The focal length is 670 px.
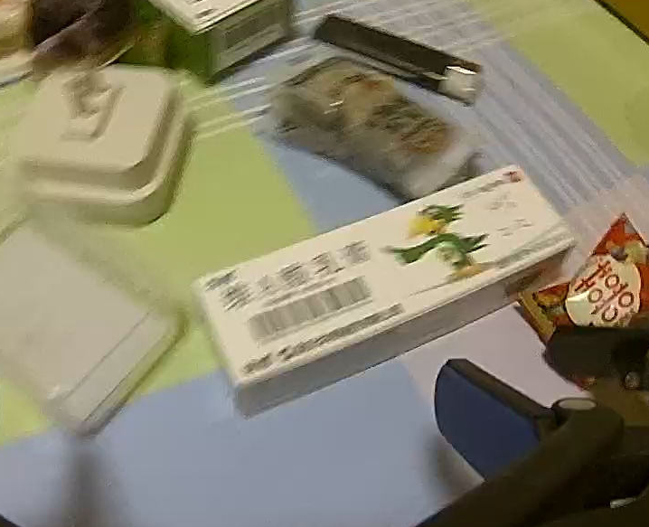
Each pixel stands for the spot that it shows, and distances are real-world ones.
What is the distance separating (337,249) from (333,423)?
55mm

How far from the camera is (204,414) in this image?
0.209m

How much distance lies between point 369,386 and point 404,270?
40 millimetres

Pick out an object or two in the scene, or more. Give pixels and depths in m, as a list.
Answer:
- red candy packet (602,284): 0.221 m
- long white medicine box (380,291): 0.208 m

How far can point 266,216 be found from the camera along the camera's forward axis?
9.97 inches

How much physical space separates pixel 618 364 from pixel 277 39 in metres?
0.209

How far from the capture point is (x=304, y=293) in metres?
0.205

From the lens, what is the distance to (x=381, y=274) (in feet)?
0.692

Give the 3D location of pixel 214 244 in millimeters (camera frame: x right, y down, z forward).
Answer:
(-40, -7, 244)

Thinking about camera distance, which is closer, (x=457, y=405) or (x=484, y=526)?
(x=484, y=526)

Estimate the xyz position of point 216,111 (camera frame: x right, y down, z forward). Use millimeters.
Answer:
(-45, -64, 280)

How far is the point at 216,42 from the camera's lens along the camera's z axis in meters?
0.273

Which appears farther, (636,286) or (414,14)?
(414,14)

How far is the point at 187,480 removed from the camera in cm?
19.7

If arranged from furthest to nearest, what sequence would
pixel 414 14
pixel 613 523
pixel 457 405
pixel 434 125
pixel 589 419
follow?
pixel 414 14 > pixel 434 125 > pixel 457 405 > pixel 589 419 > pixel 613 523

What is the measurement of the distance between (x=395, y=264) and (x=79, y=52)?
0.154m

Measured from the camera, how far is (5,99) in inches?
10.84

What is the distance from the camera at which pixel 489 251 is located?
0.716 feet
